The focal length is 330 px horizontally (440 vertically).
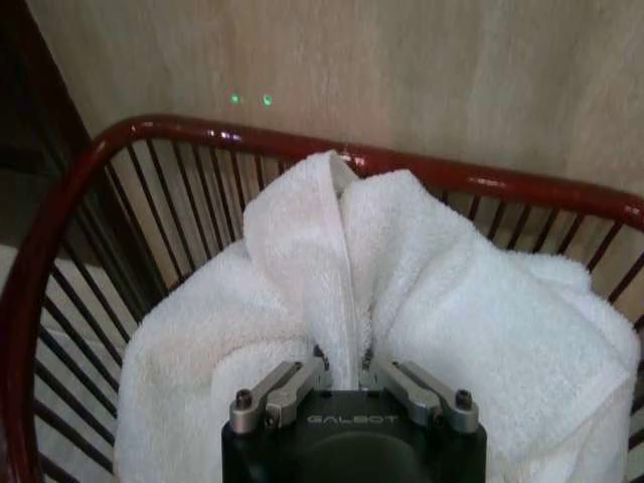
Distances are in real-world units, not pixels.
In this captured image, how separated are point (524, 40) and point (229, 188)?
22.4cm

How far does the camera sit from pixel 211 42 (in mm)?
215

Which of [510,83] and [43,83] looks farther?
[43,83]

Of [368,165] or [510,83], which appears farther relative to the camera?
[368,165]

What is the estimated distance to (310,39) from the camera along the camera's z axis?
201mm

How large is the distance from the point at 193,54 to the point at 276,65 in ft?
0.196

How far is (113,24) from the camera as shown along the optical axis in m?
0.224

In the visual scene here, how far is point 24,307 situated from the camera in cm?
18.0

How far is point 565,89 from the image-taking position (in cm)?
18.4

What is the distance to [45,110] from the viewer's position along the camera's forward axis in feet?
0.867

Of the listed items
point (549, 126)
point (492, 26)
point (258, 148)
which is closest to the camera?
point (492, 26)

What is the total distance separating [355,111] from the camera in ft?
0.721

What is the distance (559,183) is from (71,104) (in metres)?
0.375

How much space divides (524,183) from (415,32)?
0.330 ft

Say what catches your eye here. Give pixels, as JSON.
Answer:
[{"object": "white terry-cloth towel", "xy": [403, 293]}]

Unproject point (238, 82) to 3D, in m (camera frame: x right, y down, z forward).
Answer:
(-0.059, -0.088, 0.226)

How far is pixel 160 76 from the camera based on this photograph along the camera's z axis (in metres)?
0.238

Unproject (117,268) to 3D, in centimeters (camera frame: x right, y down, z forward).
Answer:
(-23.6, 1.6, 36.9)
